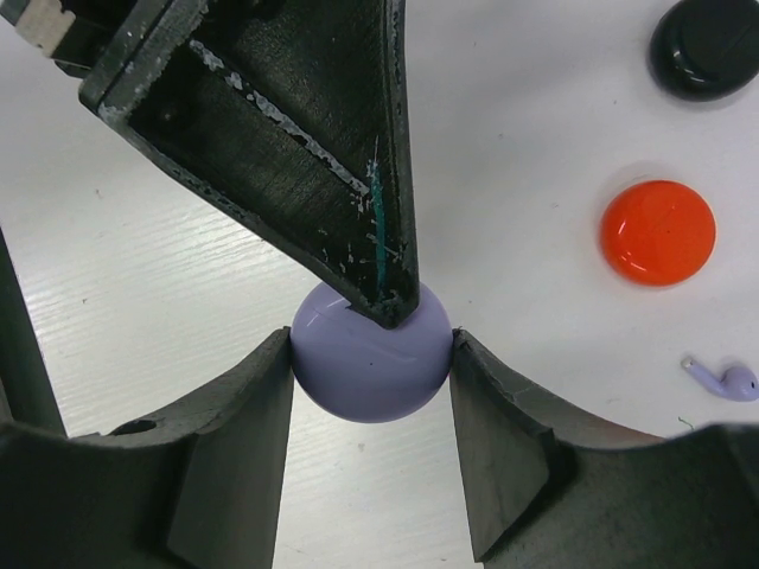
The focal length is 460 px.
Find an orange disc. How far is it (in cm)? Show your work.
Position in the image: (657, 225)
Endpoints: (658, 180), (658, 285)
Apparent size = 285 - 180 = 105 px
Physical size ≈ 4.7 cm
Depth = focal length * physical size / apparent size = 460 * 4.7 / 105 = 20.6 cm
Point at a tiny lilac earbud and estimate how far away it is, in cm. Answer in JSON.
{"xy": [739, 385], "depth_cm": 21.1}
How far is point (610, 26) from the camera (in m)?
0.226
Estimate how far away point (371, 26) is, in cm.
9.4
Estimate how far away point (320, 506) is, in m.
0.236
